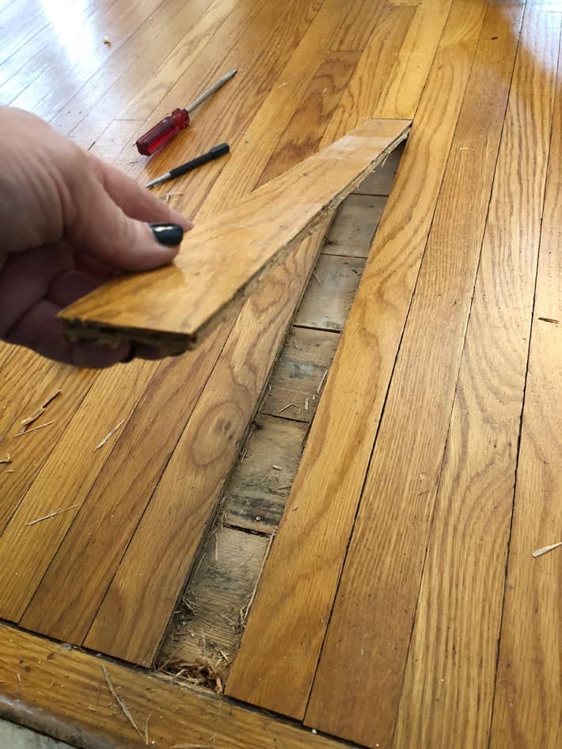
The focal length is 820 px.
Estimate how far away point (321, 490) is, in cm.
72.8
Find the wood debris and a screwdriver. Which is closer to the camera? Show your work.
Wood debris: pixel (119, 701), depth: about 65.6 cm
Screwdriver: pixel (176, 121), depth: about 107.7 cm
Depths: 65.6 < 107.7
Answer: wood debris
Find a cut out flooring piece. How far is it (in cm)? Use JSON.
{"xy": [232, 250], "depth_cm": 63.5}
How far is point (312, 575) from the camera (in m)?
0.686
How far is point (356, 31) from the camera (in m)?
1.181
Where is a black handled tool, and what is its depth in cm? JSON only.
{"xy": [191, 164], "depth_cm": 102.8}
